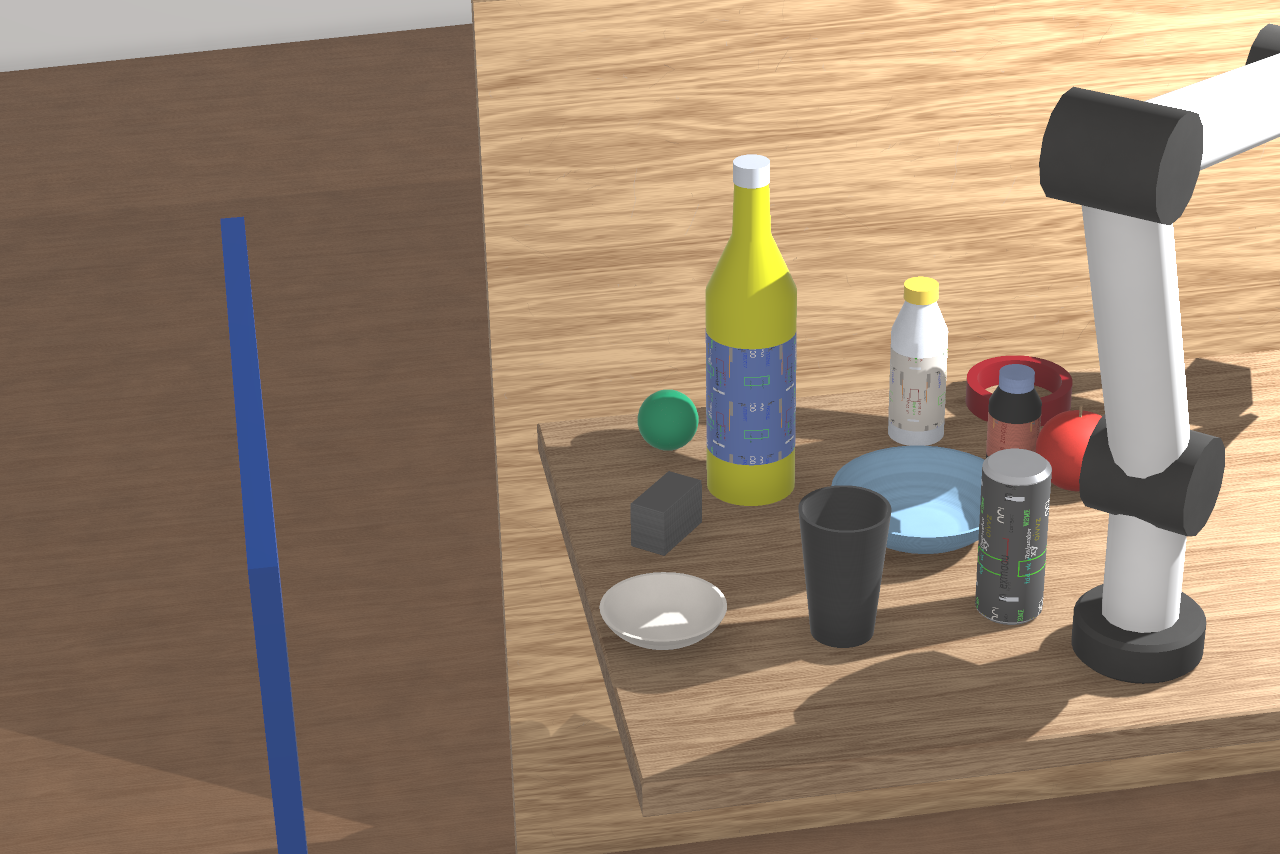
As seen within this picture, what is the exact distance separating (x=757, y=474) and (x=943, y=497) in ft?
0.523

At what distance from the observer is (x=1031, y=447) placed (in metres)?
2.231

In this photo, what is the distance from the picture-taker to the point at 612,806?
9.592 ft

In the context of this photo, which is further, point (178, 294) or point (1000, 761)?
point (178, 294)

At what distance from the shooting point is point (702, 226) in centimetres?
259.9

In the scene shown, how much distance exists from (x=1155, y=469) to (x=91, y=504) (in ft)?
6.933

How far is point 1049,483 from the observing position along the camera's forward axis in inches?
78.54

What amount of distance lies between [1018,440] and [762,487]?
0.224m

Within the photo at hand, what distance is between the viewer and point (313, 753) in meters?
3.132

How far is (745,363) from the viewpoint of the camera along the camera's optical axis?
214.7 cm

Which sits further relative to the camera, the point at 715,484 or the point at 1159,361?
the point at 715,484

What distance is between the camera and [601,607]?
2.034 meters

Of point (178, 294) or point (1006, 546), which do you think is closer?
point (1006, 546)

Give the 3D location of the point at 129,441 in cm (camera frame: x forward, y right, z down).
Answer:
(382.1, -75.1, 2.1)

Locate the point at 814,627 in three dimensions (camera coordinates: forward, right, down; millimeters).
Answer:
(2026, 136, 156)

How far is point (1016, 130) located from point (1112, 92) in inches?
4.07

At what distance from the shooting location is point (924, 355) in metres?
2.255
